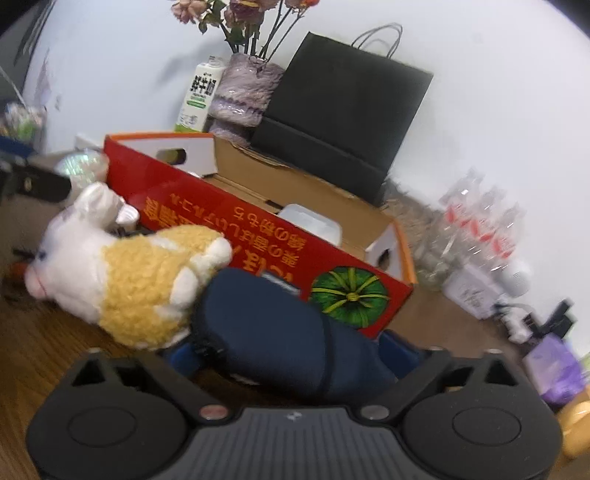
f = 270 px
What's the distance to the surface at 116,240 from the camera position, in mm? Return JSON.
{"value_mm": 128}
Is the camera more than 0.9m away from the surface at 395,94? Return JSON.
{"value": false}
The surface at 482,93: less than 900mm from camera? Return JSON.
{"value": true}
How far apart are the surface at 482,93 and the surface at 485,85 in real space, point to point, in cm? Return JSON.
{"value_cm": 2.2}
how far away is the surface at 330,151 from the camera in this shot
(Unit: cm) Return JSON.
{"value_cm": 45.2}
